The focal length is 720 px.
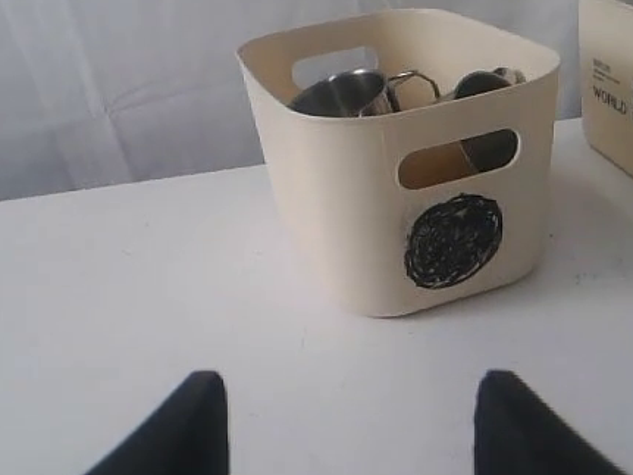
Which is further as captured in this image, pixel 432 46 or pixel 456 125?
pixel 432 46

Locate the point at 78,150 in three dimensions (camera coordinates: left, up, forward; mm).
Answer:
(258, 94, 798)

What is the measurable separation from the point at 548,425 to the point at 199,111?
2.359 ft

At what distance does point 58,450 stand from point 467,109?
29.2 cm

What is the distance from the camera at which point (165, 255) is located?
0.592 metres

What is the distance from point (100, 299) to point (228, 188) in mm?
193

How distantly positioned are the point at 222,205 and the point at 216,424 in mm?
562

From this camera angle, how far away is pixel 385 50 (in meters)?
0.623

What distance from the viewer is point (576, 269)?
1.626 feet

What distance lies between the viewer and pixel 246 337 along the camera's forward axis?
0.477m

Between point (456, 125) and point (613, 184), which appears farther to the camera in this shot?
point (613, 184)

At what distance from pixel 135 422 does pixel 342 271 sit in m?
0.151

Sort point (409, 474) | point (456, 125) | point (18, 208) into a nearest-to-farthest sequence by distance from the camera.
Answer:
1. point (409, 474)
2. point (456, 125)
3. point (18, 208)

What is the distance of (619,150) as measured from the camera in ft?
1.985

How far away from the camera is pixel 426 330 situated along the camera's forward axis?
0.457 metres

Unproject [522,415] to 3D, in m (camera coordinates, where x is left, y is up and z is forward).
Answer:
(-0.028, -0.024, 0.098)

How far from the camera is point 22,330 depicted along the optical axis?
521 millimetres

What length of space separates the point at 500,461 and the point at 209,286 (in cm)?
45.2

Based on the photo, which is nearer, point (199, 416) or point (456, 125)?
point (199, 416)

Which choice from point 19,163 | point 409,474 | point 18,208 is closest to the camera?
point 409,474

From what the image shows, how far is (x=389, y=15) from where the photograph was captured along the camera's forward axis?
61.3cm

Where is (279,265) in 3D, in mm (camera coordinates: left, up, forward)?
(28, -21, 555)

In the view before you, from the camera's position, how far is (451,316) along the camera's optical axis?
1.530ft
